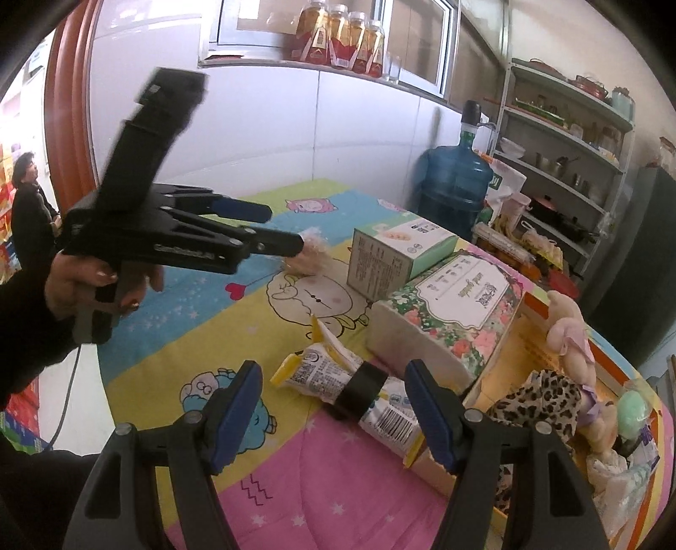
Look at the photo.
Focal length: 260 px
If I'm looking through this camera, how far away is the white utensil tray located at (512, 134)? There isn't a white utensil tray in this view.
Please determine how far apart the spot at (465, 340) and the green-and-white box located at (392, 258) are. Roughly 9.1 centimetres in a straight line.
distance camera the floral tissue pack located at (447, 317) It's about 15.8 centimetres away.
The spot at (385, 106) is how far from the camera? Roughly 57.9 centimetres.
What's the distance to the orange-rimmed tray located at (537, 306) from the camera position? Roughly 22.6 centimetres from the viewpoint.
